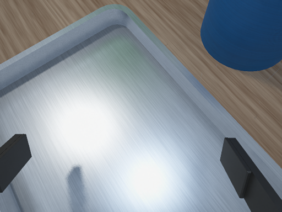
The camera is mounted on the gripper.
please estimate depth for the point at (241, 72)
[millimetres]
~162 millimetres
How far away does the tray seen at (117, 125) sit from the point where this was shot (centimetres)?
~14.8 centimetres
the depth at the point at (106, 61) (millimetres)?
~169 millimetres
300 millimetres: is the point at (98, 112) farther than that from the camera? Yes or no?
no
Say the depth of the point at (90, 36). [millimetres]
~178 millimetres
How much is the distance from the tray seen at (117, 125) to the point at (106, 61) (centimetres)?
~5.7 centimetres
